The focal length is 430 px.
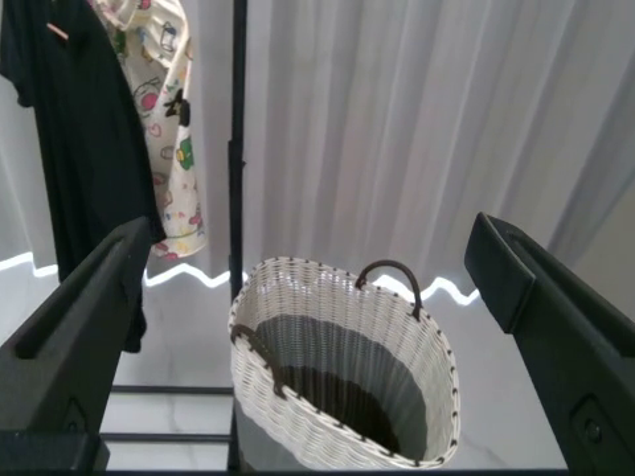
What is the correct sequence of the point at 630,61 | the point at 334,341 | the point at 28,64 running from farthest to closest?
the point at 630,61
the point at 334,341
the point at 28,64

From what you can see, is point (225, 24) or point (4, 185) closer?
point (225, 24)

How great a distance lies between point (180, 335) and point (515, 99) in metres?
1.211

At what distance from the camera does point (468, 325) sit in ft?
4.886

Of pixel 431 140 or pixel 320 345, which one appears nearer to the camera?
pixel 320 345

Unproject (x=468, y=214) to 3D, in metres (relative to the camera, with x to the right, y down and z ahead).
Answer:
(0.496, -0.079, 1.459)

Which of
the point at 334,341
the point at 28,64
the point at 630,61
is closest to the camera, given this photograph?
the point at 28,64

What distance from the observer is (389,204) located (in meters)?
1.427

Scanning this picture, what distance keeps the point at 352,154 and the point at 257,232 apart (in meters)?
0.409

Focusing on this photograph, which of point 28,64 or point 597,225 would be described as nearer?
point 28,64

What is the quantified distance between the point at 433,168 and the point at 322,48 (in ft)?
1.653

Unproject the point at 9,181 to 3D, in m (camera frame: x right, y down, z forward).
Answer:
(-1.005, -0.184, 1.277)

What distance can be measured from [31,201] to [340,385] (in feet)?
3.788

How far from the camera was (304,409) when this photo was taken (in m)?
0.628

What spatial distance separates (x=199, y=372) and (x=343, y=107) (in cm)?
87.0

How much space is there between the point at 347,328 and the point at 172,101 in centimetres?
62.6

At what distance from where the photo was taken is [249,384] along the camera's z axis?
71.3cm

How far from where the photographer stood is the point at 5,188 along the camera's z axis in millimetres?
1295

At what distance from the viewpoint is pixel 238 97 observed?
2.202 feet

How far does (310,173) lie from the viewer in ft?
4.408

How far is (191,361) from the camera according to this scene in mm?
1208

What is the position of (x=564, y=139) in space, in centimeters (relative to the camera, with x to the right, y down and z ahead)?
(73.4, -29.6, 133.1)

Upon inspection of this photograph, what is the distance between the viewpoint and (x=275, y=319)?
100.5 cm
